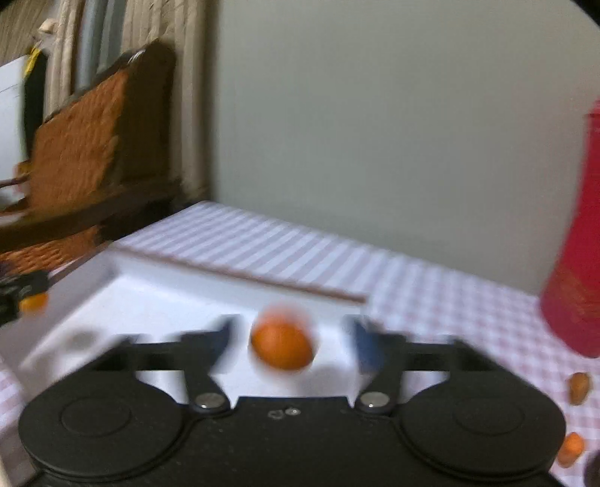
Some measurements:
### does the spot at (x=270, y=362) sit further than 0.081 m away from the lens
Yes

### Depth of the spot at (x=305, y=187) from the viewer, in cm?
Somewhere near 52.6 cm.

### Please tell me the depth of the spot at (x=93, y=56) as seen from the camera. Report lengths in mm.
The spot at (x=93, y=56) sits about 1134 mm away.

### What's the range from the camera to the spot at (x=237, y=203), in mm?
631 mm, roughly.

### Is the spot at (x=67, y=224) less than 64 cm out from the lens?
Yes

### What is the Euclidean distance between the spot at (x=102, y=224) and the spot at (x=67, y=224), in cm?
Approximately 11.8 cm.

